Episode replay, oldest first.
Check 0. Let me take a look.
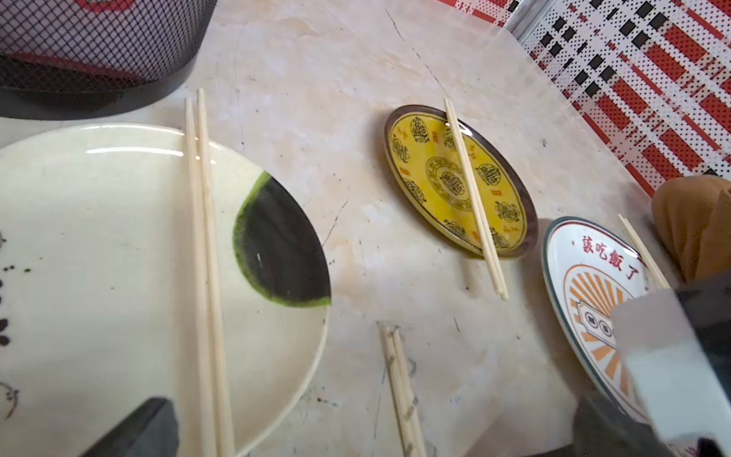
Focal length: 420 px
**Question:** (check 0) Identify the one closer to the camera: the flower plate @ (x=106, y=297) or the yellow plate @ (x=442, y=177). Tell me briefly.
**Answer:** The flower plate is in front.

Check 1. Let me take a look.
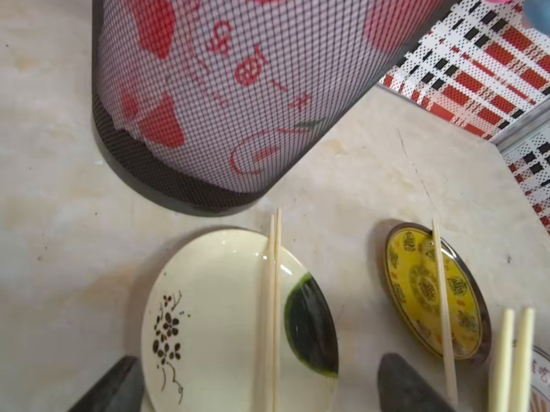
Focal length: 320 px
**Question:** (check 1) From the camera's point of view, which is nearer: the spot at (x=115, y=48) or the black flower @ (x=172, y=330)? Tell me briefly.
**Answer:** Looks like the spot at (x=115, y=48).

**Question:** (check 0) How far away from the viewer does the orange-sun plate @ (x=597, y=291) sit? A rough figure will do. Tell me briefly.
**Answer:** Somewhere near 360 millimetres.

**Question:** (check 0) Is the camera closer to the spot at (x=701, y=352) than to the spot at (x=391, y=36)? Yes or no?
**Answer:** Yes.

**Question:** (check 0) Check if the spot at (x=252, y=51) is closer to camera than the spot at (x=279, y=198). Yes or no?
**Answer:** No.

